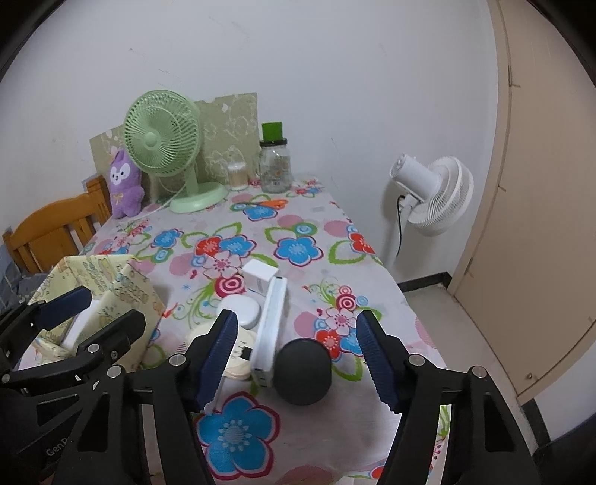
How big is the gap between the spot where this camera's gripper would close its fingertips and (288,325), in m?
0.144

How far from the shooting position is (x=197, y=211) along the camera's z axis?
1.755 ft

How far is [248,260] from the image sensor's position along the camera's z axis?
36.9 cm

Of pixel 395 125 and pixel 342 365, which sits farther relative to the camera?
pixel 395 125

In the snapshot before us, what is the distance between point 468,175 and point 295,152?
1.805ft

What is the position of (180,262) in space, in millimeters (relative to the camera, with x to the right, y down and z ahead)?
(-205, 11, 371)

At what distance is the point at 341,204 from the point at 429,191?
1.052 ft

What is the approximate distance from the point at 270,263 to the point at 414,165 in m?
0.532

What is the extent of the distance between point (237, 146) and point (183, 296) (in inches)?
19.91

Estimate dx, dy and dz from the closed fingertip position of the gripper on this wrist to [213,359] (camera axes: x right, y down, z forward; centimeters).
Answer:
(-3.4, 0.5, -4.8)

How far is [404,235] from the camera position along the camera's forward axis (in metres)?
0.958

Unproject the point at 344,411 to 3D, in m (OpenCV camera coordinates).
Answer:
(0.046, 0.147, 0.178)

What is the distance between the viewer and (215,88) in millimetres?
504

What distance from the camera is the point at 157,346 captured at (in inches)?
9.31

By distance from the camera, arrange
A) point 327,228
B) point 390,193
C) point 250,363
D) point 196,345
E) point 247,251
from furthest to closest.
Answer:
1. point 390,193
2. point 327,228
3. point 247,251
4. point 250,363
5. point 196,345

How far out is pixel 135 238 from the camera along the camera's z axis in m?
0.455

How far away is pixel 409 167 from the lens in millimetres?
583

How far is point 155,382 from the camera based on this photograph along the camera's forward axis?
6.0 cm

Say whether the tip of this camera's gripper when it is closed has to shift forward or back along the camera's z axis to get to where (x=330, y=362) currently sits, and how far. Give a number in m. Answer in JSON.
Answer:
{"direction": "forward", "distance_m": 0.076}

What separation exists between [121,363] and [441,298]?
1.483 meters

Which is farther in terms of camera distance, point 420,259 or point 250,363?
point 420,259

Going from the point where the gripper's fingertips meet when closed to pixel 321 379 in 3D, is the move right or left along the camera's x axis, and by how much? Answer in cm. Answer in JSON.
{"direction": "right", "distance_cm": 2.2}

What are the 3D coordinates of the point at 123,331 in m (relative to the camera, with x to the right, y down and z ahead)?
(-0.097, 0.043, 0.096)

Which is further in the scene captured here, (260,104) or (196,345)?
(260,104)

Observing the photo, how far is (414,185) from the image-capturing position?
2.016 ft

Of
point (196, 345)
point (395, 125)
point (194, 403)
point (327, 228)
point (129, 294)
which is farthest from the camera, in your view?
point (395, 125)

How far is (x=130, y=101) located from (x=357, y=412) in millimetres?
886
